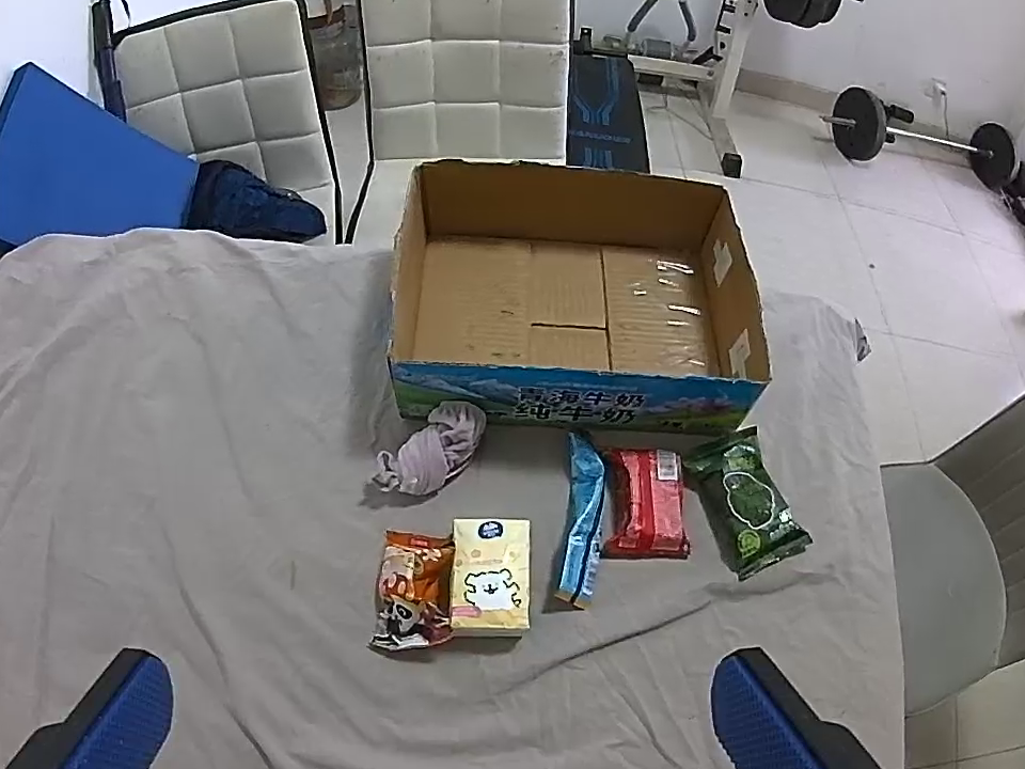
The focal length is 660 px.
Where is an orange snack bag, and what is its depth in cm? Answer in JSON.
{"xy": [412, 592], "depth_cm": 50.4}
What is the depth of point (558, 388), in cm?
52.8
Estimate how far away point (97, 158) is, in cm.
86.0
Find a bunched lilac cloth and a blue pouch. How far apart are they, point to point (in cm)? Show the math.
Bunched lilac cloth: pixel (431, 451), depth: about 55.5 cm
Blue pouch: pixel (583, 520), depth: about 53.6 cm
Gap across the image: about 13.9 cm
Depth gap = 55.5 - 53.6 = 1.9 cm
Straight-line distance = sqrt(gap across the image^2 + depth gap^2) = sqrt(13.9^2 + 1.9^2) = 14.0 cm
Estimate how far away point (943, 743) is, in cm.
101.4
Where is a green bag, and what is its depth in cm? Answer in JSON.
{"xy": [746, 499], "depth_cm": 52.7}
